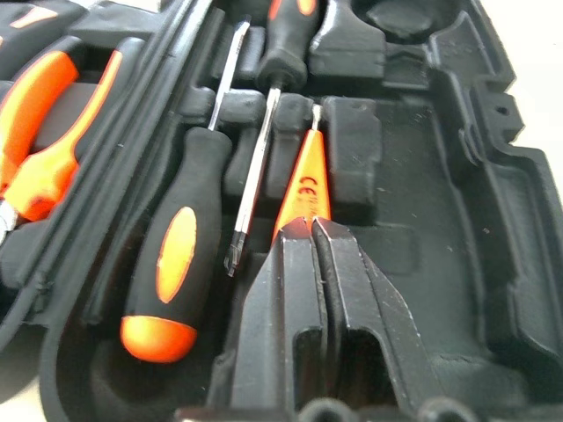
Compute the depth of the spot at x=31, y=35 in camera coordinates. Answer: Approximately 17.1 centimeters
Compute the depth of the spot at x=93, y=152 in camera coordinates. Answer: Approximately 12.3 centimeters
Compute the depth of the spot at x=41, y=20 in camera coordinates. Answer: Approximately 17.8 centimeters
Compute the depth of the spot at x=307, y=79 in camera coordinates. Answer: Approximately 16.2 centimeters
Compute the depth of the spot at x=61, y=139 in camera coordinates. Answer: Approximately 14.1 centimeters
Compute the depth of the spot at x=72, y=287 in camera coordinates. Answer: Approximately 9.9 centimeters
